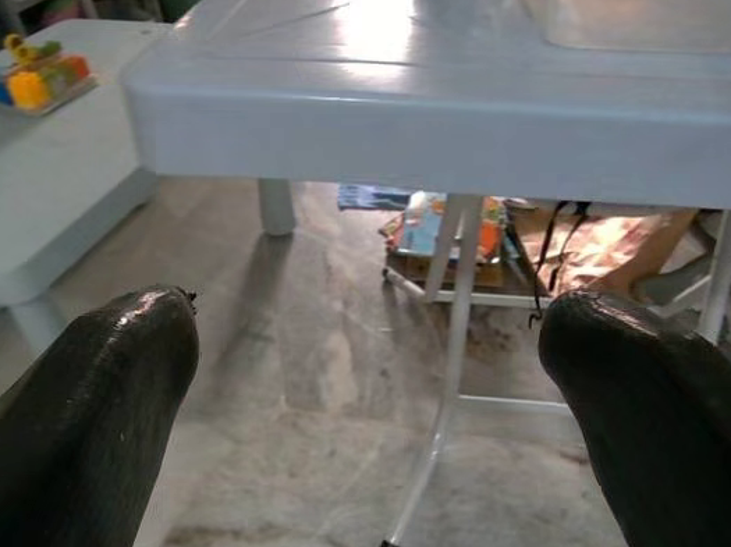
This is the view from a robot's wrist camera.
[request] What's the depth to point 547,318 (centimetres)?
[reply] 10.7
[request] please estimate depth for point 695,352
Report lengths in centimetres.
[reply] 7.5
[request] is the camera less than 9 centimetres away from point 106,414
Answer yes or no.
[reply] yes
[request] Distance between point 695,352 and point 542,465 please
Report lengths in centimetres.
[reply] 94.8
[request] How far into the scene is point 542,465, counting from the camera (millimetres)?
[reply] 938
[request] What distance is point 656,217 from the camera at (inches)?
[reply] 41.4
